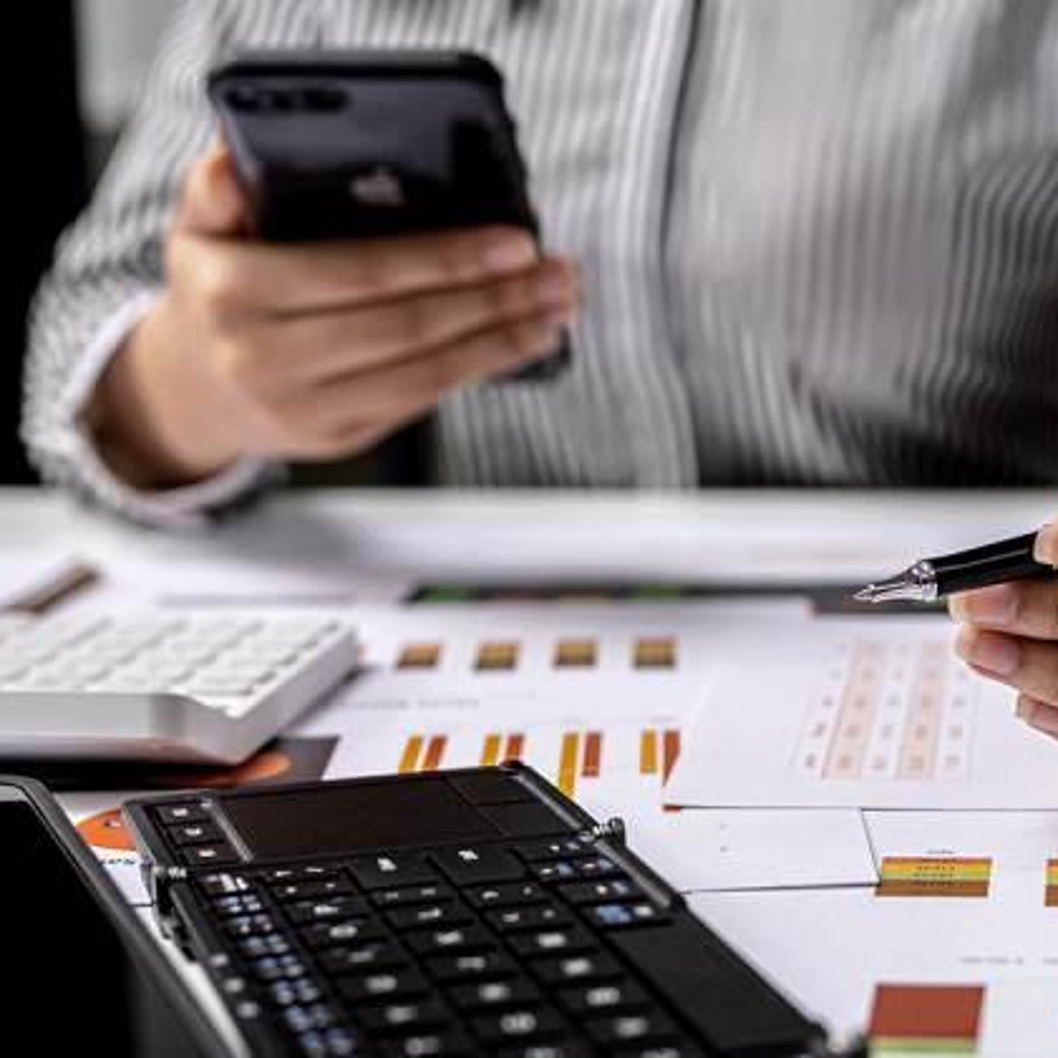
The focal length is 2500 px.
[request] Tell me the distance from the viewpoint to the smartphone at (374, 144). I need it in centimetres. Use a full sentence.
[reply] From the viewpoint of this photo, the smartphone at (374, 144) is 62.3 cm away.
